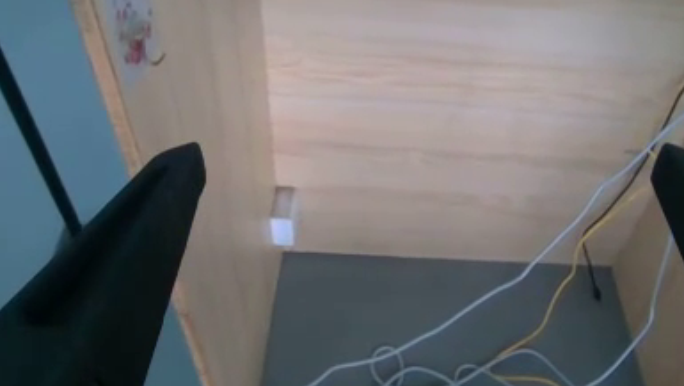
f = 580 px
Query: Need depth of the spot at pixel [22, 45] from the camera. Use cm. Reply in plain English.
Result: In camera coordinates, the spot at pixel [22, 45] has a depth of 174.5 centimeters.
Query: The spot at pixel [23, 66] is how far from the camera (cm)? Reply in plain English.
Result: The z-distance from the camera to the spot at pixel [23, 66] is 169.8 centimeters.
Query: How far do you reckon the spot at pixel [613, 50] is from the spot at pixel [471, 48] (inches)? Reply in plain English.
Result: A straight line from the spot at pixel [613, 50] to the spot at pixel [471, 48] would be 9.3 inches long.
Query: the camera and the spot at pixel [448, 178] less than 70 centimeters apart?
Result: No
